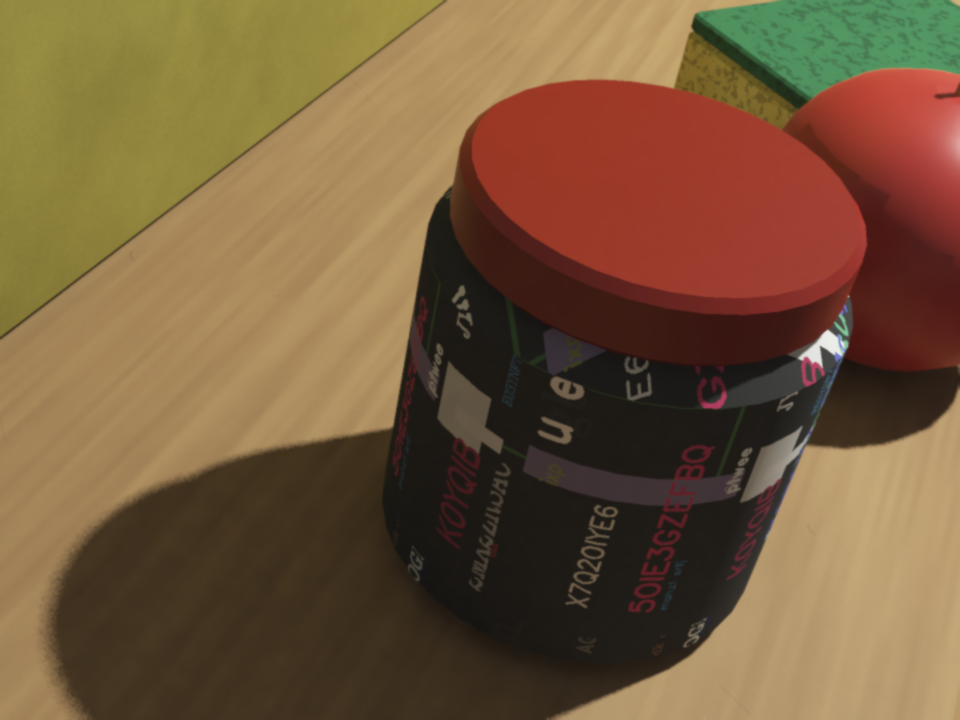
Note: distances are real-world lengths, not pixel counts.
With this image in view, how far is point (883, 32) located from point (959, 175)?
0.15 m

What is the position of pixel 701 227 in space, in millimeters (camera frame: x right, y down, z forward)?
(40, -24, 255)

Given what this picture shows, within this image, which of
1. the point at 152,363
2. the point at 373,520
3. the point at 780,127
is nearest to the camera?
the point at 373,520

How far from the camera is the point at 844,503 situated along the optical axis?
1.145ft

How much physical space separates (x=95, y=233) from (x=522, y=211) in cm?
15.4

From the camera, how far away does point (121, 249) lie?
380 millimetres

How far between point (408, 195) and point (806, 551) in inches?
6.39

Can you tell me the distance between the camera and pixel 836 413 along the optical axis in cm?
37.6

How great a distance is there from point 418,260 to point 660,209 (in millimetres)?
150

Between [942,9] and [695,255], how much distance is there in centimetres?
30.9

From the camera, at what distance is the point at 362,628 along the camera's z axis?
29.4 centimetres

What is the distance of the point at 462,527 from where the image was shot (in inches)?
11.00

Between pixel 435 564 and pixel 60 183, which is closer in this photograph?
pixel 435 564

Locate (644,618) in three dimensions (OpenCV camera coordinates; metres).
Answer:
(0.033, 0.051, 0.282)

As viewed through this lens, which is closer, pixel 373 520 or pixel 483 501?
pixel 483 501

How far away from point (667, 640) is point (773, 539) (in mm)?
56

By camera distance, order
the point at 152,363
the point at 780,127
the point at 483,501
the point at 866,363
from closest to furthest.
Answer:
1. the point at 483,501
2. the point at 152,363
3. the point at 866,363
4. the point at 780,127

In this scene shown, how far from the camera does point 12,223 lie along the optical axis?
326 mm

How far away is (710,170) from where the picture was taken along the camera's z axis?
271 millimetres

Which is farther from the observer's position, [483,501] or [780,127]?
[780,127]

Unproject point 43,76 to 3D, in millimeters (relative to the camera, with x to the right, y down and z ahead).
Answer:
(-96, -63, 315)

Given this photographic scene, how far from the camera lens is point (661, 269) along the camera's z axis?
24.2 cm

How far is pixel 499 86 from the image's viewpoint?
1.594 feet
